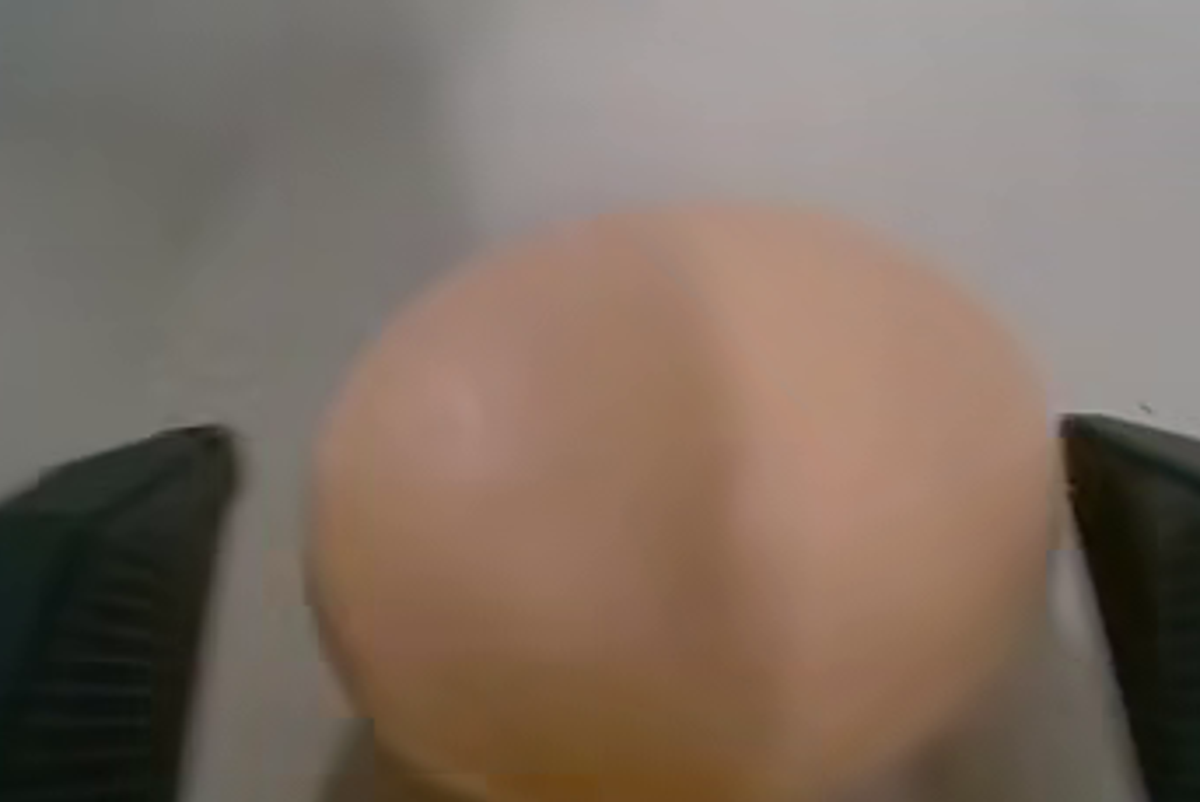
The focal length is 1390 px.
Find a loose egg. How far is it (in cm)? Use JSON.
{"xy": [690, 502], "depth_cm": 8.5}
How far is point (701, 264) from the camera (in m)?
0.098
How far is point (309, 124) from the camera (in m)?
0.149
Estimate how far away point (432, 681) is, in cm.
8.6
